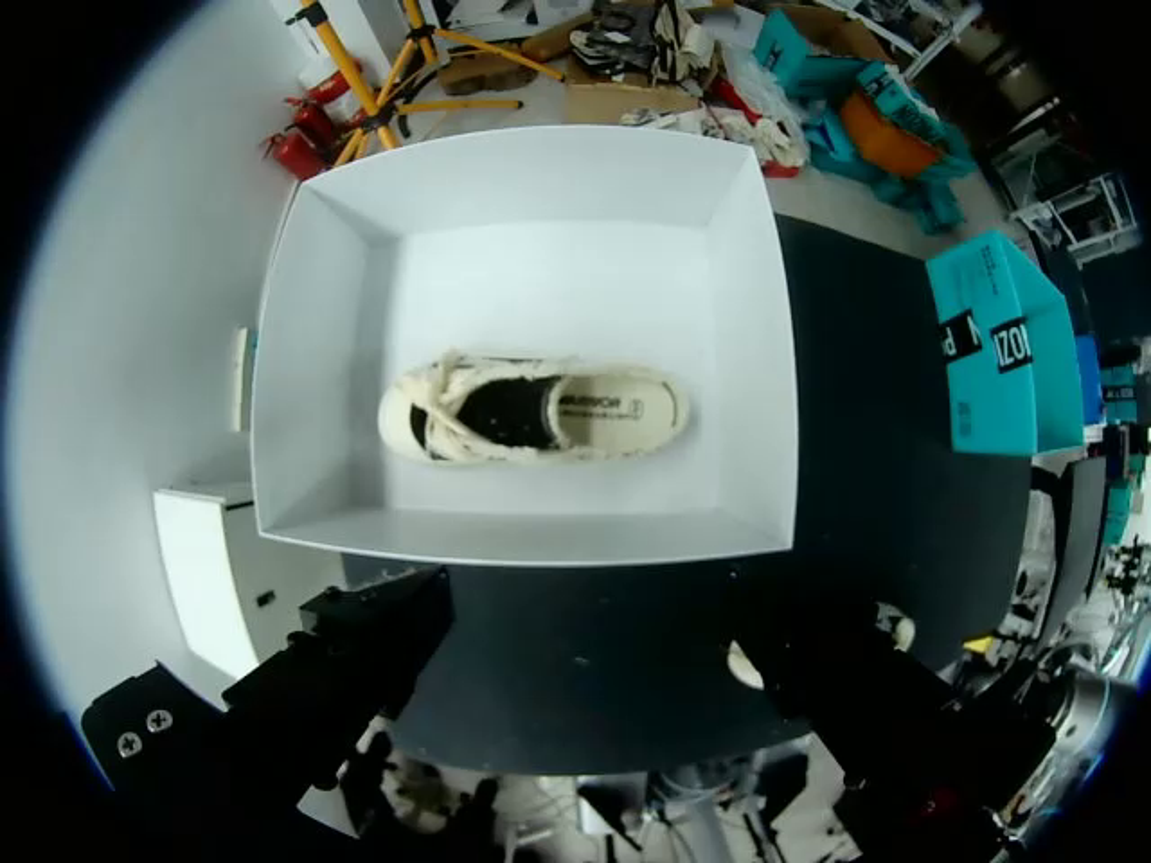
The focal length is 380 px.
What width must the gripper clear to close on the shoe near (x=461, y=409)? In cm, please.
7.1 centimetres
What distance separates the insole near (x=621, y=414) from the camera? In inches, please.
12.4 inches
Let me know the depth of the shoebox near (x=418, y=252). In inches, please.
13.4 inches
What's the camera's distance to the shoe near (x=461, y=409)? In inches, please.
10.9 inches
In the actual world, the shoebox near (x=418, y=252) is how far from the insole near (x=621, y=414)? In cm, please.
27.5 centimetres
